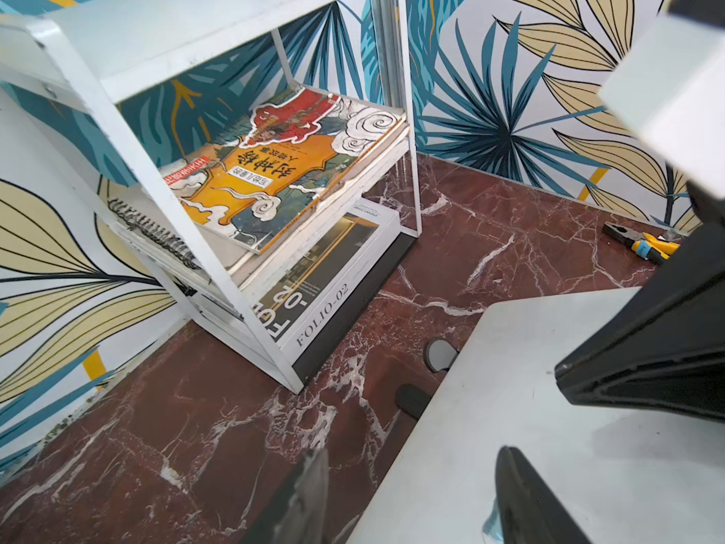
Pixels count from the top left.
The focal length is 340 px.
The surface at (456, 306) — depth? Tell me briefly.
Roughly 47.9 cm from the viewpoint.

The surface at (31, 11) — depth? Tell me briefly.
Roughly 36.6 cm from the viewpoint.

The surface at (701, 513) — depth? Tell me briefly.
Roughly 12.4 cm from the viewpoint.

